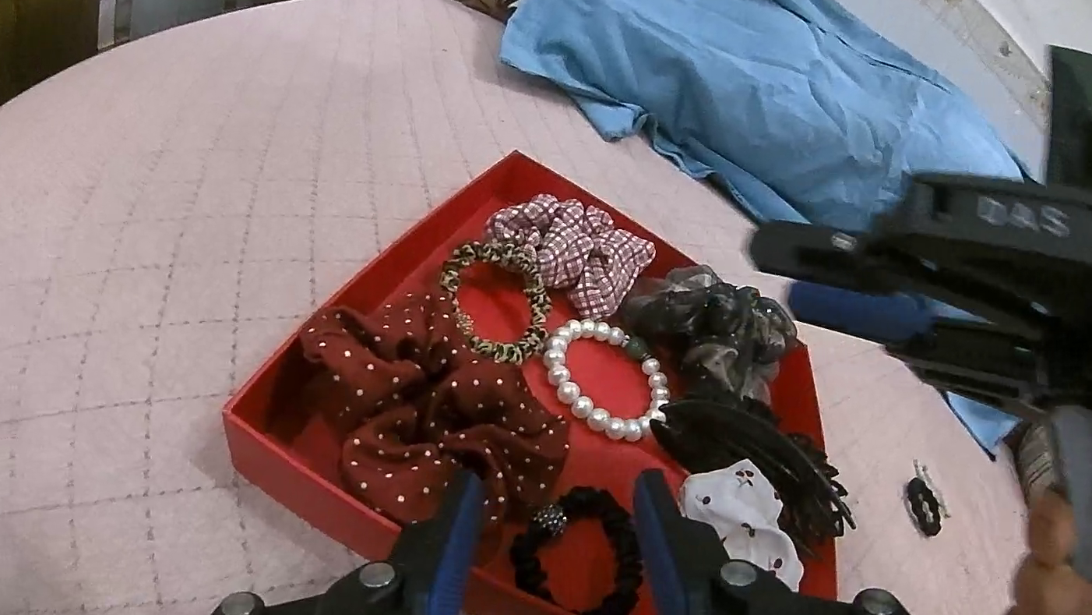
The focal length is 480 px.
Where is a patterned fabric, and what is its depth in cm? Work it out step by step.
Position in the image: (591, 259)
Opposite edges: (514, 206), (629, 288)
Apparent size = √((629 − 514)² + (288 − 206)²) = 141 px
Actual size ≈ 7.4 cm
Distance = focal length × actual size ÷ apparent size = 480 × 7.4 ÷ 141 = 25.2 cm
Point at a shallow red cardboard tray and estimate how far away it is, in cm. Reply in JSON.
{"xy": [262, 453], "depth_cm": 10.9}
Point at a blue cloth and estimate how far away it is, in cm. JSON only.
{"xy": [747, 76], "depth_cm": 46.3}
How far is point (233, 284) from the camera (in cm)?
16.7
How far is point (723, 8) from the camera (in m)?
0.53
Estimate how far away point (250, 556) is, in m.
0.11
